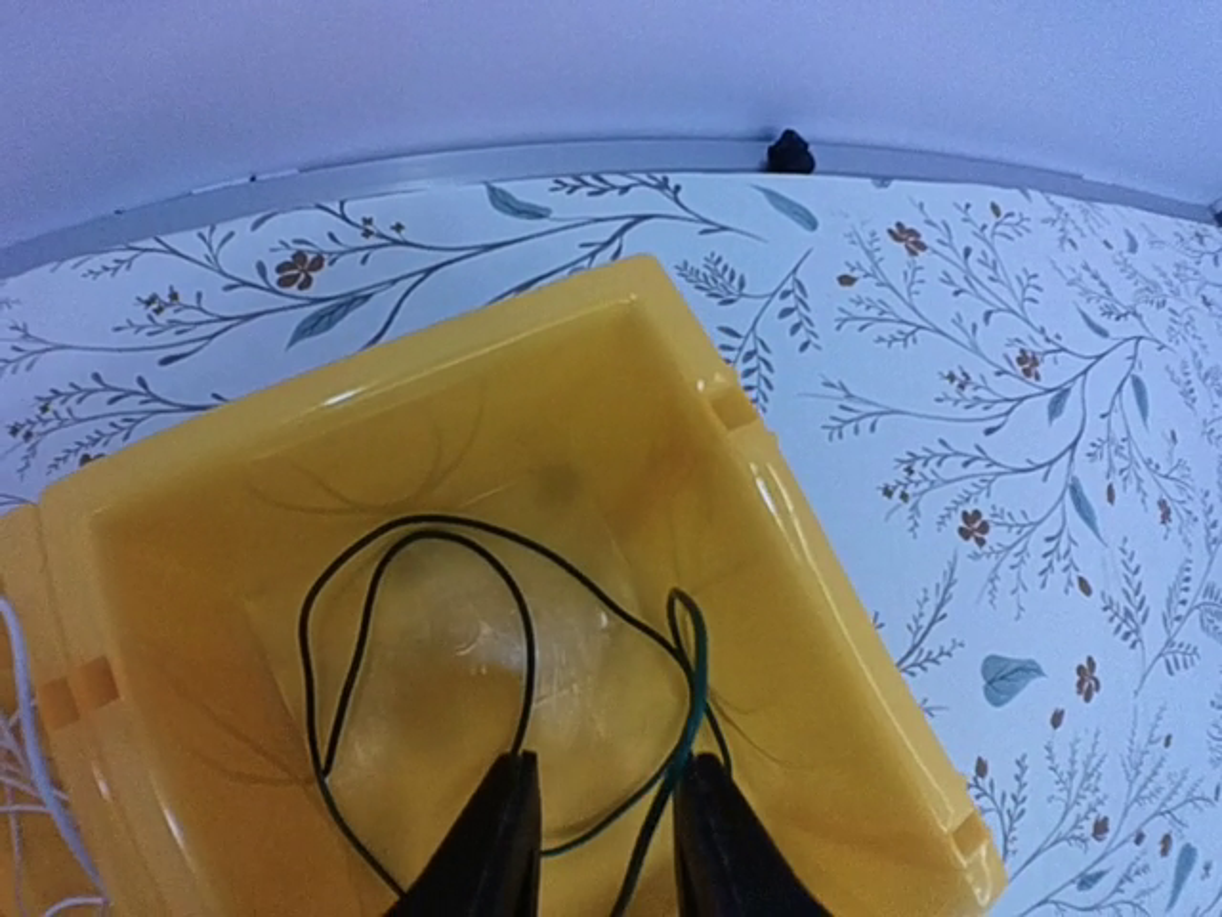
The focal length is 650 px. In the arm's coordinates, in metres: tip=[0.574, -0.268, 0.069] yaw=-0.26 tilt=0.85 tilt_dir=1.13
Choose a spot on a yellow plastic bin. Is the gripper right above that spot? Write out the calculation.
Yellow plastic bin: pixel (575, 415)
Going straight down, the gripper lands at: (558, 750)
Error right in the picture ≈ -0.002 m
Error up in the picture ≈ 0.073 m
Picture right, in the arm's axes = (cos(yaw), sin(yaw)) = (cos(-0.26), sin(-0.26)) = (0.966, -0.257)
Picture up, in the arm's axes = (-sin(yaw), cos(yaw)) = (0.257, 0.966)
Move = error right · picture right + error up · picture up = -0.002 · (0.966, -0.257) + 0.073 · (0.257, 0.966) = (0.017, 0.071) m
Target = tip + move = (0.574, -0.268) + (0.017, 0.071) = (0.591, -0.197) m
Distance to move = √(0.017² + 0.071²) = 0.073 m
Lined up (within 0.02 m)? 0.073 ≥ 0.02, so no
